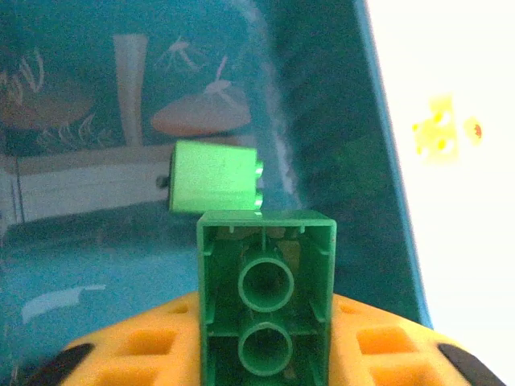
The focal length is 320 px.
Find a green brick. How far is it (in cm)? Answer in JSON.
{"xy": [213, 177], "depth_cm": 14.6}
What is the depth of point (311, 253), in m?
0.084
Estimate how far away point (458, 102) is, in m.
0.230
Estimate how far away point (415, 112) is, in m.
0.214
